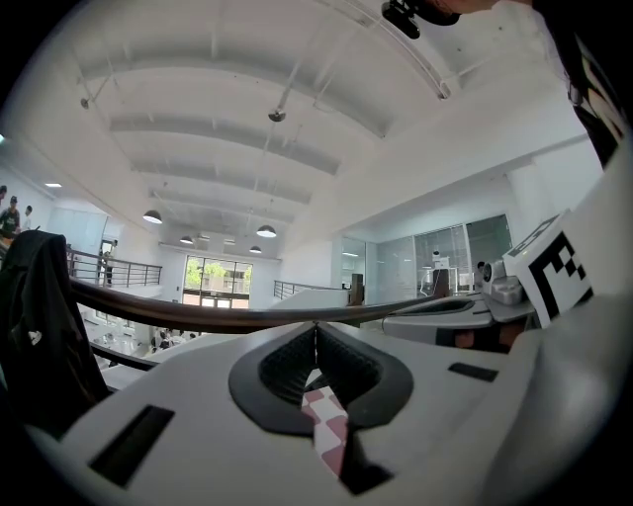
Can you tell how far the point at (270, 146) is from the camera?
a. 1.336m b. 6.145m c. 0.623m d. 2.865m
d
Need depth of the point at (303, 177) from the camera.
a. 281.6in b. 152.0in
b
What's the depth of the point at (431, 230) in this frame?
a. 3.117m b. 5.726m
a
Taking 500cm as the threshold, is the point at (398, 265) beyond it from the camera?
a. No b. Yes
a
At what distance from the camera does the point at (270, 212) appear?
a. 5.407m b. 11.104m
a
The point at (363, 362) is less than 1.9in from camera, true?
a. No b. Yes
a
